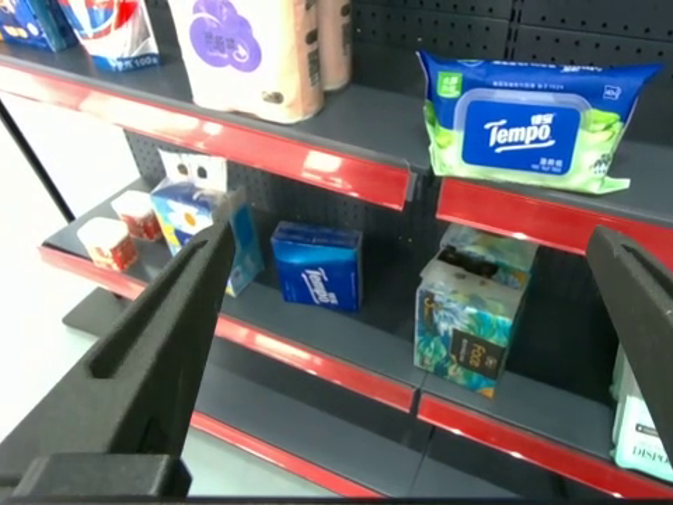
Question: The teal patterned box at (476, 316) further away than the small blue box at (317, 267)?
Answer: No

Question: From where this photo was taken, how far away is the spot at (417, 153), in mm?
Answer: Approx. 452 mm

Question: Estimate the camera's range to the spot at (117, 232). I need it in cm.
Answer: Approx. 93.0 cm

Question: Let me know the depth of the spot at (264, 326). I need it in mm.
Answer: Approx. 814 mm

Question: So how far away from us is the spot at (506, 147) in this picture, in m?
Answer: Approx. 0.397 m

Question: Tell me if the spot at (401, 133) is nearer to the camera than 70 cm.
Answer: Yes

